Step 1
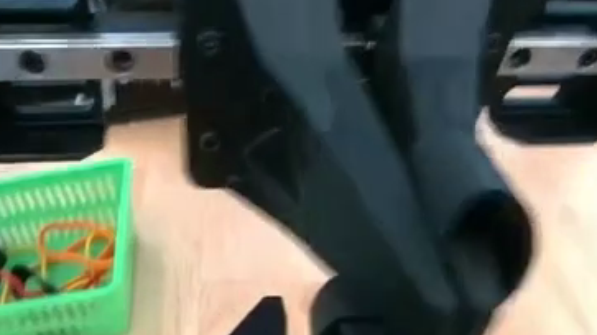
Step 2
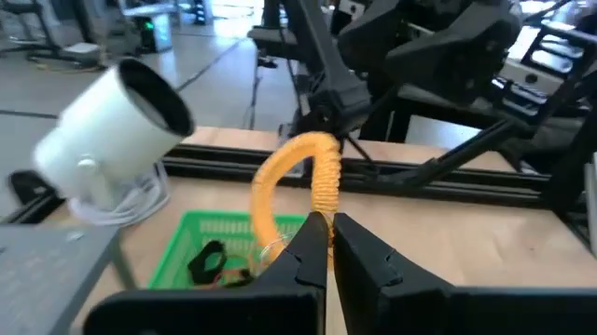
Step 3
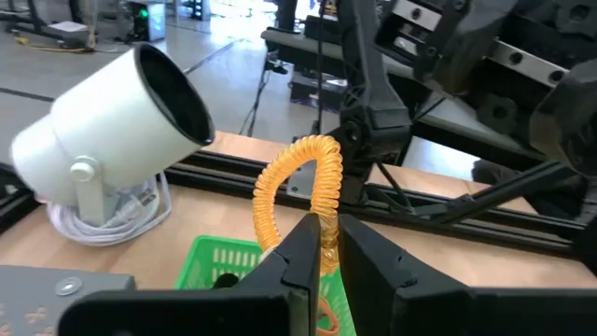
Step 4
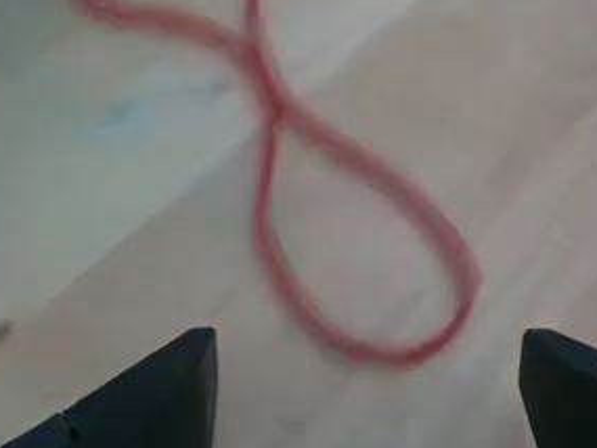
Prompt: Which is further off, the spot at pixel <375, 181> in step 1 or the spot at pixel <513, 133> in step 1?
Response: The spot at pixel <513, 133> in step 1 sits farther back.

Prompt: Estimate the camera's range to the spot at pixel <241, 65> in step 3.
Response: The depth is 386.9 centimeters.

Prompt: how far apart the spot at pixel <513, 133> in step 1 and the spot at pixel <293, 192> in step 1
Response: Just about 8.5 centimeters.

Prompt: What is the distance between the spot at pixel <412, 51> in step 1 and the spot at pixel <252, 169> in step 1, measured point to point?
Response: The distance is about 4.4 centimeters.

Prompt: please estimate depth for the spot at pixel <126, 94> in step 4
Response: Approximately 14.2 centimeters.

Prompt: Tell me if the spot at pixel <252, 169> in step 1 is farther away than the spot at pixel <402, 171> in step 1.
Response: Yes

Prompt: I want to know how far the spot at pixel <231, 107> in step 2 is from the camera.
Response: Approximately 281.6 centimeters.

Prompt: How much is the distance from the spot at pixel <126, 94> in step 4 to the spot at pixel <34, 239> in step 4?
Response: The distance is about 3.7 centimeters.

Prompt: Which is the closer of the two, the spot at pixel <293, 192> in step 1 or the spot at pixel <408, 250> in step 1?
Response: The spot at pixel <408, 250> in step 1, by the look of it.

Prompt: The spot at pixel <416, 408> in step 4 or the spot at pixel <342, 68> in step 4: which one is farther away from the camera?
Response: It would be the spot at pixel <342, 68> in step 4.

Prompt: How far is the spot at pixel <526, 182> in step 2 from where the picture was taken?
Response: It's about 48.5 centimeters away.

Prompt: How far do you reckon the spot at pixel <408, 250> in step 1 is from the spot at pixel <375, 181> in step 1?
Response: About 1.3 centimeters.

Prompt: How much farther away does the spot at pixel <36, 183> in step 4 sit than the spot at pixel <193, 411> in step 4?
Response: Close to 4.1 centimeters.

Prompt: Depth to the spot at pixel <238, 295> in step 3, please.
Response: The camera is 3.5 centimeters from the spot at pixel <238, 295> in step 3.

